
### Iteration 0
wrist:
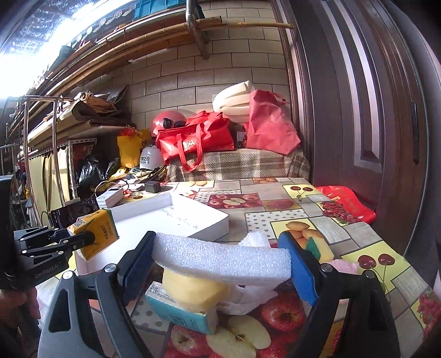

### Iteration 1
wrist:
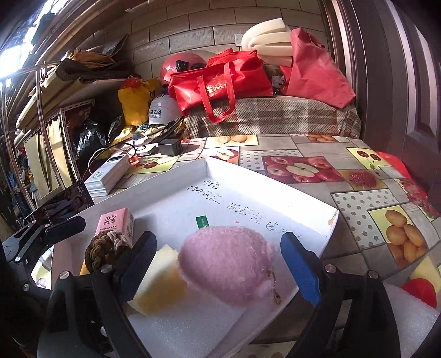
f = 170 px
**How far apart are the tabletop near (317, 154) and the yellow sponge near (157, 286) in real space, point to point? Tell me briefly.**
Around 42.7 cm.

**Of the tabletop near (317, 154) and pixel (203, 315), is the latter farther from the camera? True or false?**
false

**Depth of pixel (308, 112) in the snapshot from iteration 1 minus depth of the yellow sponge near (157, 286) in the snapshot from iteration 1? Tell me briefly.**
40.7 cm, approximately.

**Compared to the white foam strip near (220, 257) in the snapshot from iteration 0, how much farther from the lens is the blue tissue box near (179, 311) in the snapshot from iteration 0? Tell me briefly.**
3.3 cm more distance.

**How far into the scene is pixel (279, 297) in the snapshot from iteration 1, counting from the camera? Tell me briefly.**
Somewhere near 12.3 cm.

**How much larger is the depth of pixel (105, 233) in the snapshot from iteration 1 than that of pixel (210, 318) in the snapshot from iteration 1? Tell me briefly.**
Roughly 3.3 cm.

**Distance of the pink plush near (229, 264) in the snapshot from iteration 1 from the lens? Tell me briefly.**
About 10.2 cm from the camera.

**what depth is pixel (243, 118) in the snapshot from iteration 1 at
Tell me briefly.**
The depth is 60.9 cm.

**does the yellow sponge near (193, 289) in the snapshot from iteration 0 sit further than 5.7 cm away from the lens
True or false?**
true

